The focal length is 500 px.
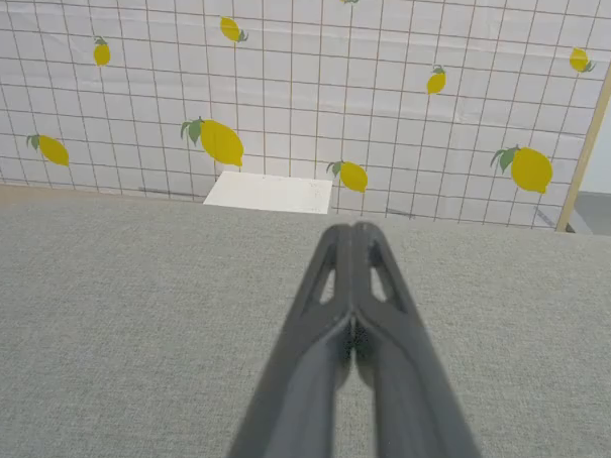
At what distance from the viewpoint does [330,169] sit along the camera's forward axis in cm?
96.4

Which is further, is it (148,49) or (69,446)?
(148,49)

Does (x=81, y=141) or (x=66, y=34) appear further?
(x=81, y=141)

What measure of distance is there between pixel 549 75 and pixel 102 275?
78.9 cm

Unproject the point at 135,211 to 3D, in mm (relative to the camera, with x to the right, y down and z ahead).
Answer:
(-152, -17, 452)

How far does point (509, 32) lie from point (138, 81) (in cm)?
66.0

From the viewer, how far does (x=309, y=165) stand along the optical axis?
96.4 centimetres

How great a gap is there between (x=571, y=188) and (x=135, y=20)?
2.819 ft

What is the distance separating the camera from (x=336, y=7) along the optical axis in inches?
31.48

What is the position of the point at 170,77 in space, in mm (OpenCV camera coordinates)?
(-245, -278, 896)

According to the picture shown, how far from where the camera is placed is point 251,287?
0.351 m

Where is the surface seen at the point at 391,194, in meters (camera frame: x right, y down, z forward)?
(0.172, -0.071, 0.977)

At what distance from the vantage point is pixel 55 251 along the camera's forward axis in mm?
396

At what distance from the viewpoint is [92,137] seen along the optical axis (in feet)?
3.231

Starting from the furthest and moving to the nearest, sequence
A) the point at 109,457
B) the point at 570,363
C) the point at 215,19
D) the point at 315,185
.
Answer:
the point at 315,185
the point at 215,19
the point at 570,363
the point at 109,457

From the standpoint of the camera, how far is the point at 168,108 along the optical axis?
3.052ft

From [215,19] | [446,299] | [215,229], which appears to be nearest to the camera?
[446,299]

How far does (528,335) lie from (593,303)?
71 mm

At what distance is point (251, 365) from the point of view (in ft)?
0.946

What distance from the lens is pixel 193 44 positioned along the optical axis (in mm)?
859

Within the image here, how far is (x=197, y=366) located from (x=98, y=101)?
0.798 metres

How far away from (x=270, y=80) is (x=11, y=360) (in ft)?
2.249

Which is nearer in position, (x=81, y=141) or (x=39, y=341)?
(x=39, y=341)
